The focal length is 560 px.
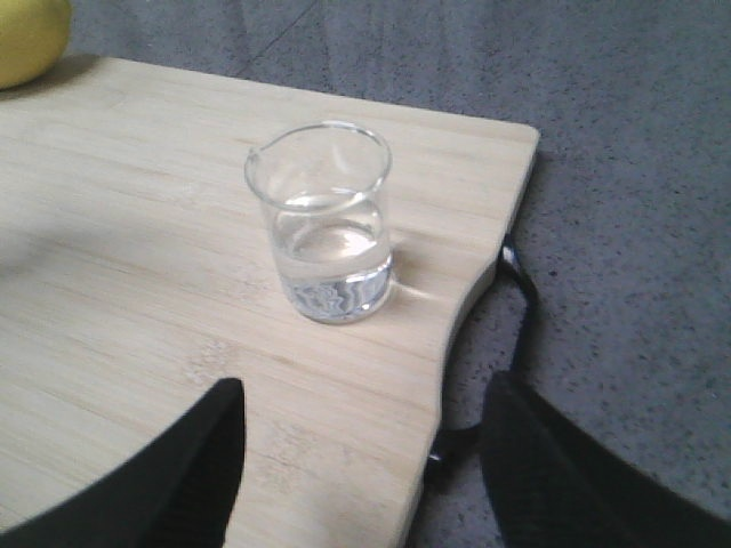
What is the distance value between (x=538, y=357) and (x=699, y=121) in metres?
0.196

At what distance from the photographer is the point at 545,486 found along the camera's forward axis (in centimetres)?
8.3

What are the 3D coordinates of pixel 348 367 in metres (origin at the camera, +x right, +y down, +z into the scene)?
(-0.007, 0.037, 0.194)

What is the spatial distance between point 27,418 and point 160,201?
114mm

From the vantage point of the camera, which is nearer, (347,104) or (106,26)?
(347,104)

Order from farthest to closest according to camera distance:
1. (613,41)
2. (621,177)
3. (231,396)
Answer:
(613,41), (621,177), (231,396)

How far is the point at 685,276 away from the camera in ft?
0.776

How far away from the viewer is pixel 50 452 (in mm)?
179

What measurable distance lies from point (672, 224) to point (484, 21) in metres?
0.239

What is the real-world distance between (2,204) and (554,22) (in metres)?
0.375

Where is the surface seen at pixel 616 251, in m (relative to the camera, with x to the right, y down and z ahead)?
(0.109, -0.004, 0.249)

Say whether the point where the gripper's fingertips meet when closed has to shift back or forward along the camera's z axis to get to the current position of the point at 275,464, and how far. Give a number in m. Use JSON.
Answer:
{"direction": "forward", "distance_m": 0.054}

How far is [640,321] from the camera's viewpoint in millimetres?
222

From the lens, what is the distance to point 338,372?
0.632 feet

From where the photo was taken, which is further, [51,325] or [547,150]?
[547,150]

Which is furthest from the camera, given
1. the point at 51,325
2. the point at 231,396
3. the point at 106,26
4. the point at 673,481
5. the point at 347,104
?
the point at 106,26

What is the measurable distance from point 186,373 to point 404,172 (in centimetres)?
13.8

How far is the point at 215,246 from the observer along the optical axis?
0.795 ft

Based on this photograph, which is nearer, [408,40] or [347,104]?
[347,104]

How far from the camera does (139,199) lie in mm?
269

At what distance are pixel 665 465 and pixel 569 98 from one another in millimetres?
230

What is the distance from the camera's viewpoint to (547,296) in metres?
0.234

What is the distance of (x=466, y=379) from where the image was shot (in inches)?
8.15

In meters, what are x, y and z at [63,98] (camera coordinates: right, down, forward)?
(-0.185, -0.099, 0.341)

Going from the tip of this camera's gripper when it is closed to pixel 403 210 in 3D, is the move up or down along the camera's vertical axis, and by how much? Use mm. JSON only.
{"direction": "up", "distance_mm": 55}

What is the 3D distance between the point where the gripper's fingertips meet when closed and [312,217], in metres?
0.076

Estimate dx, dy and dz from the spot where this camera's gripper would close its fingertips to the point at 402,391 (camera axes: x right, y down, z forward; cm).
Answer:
(1.0, 1.1, 6.9)
